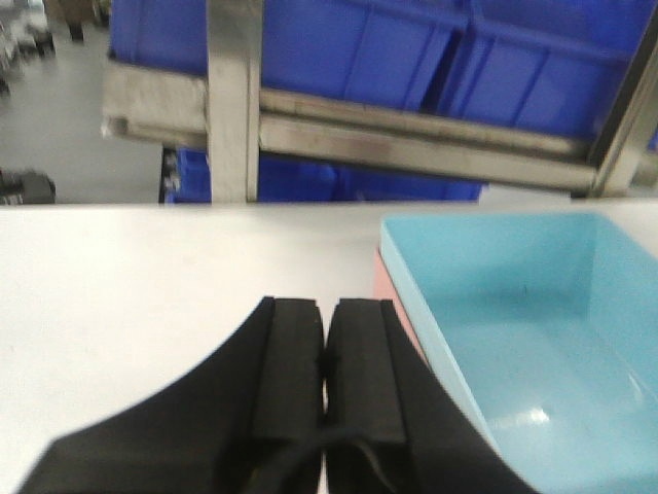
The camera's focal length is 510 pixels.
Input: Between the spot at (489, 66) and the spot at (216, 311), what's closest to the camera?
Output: The spot at (216, 311), I think.
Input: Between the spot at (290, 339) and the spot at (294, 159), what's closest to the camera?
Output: The spot at (290, 339), I think.
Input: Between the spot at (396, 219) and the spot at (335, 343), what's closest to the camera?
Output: The spot at (335, 343), I think.
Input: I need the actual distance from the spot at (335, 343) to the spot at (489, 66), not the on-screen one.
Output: I'd say 728 millimetres.
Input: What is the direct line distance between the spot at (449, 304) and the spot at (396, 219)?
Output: approx 133 millimetres
